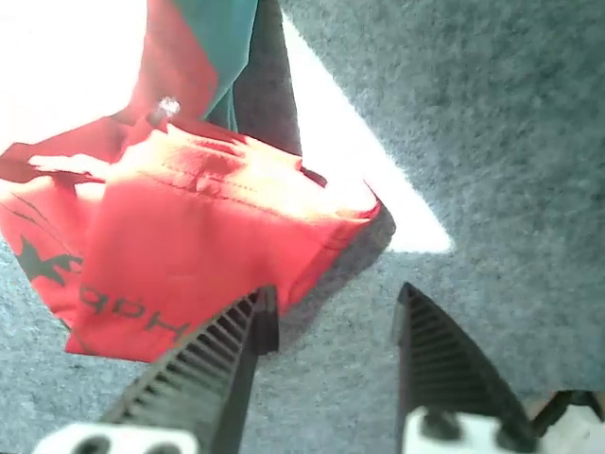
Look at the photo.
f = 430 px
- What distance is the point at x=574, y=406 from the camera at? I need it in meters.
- About 0.215 m
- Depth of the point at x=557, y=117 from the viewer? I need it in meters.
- About 0.186 m
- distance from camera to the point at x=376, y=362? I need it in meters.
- About 0.231 m
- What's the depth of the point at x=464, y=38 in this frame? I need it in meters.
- About 0.185 m
